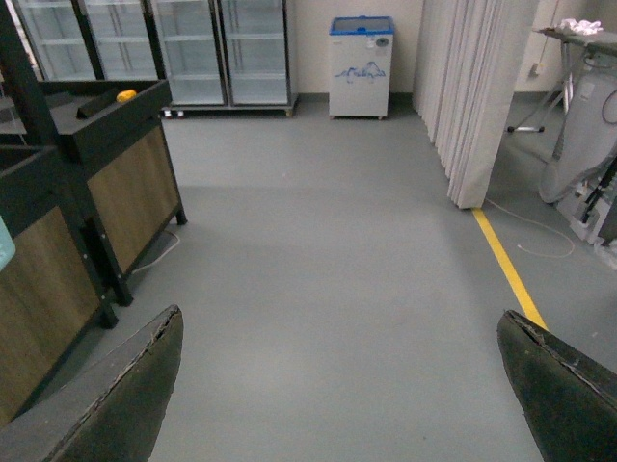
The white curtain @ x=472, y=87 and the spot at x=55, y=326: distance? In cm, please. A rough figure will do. 197 centimetres or so.
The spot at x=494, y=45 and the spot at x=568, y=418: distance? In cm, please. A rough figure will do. 191 centimetres or so.
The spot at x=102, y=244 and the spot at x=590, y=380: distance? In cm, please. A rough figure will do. 140 centimetres or so.
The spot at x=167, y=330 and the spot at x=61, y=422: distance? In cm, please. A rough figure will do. 3 centimetres or so.
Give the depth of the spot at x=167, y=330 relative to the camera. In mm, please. Roughly 88 millimetres from the viewpoint.
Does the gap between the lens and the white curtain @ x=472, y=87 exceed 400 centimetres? No.
